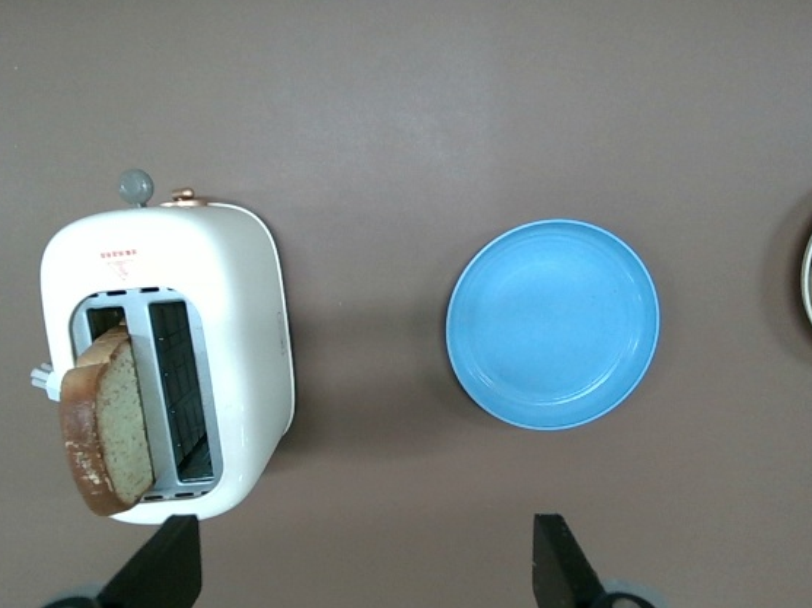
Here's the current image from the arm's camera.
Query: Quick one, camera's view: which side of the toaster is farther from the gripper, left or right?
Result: left
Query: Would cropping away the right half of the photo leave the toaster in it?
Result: yes
